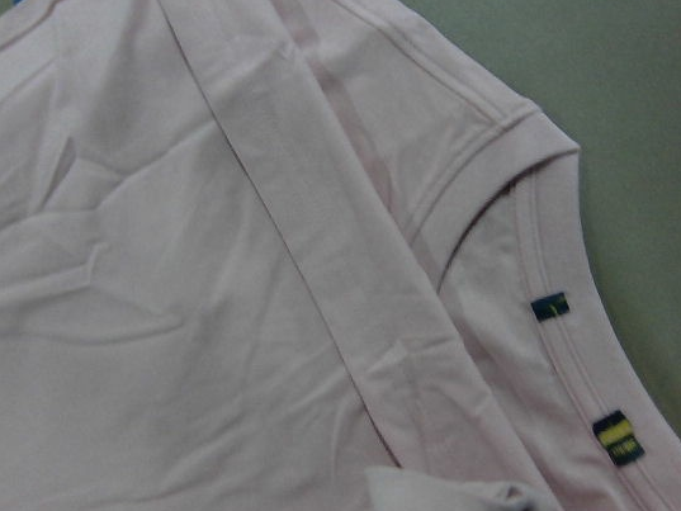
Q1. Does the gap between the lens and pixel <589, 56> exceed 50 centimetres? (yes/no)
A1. no

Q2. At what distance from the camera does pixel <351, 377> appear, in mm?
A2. Around 231 millimetres.

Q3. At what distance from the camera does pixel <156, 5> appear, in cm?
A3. The depth is 26.0 centimetres.

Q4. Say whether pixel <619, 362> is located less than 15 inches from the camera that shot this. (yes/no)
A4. yes

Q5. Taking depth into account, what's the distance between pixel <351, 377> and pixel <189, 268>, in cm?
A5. I'd say 8.2 centimetres.

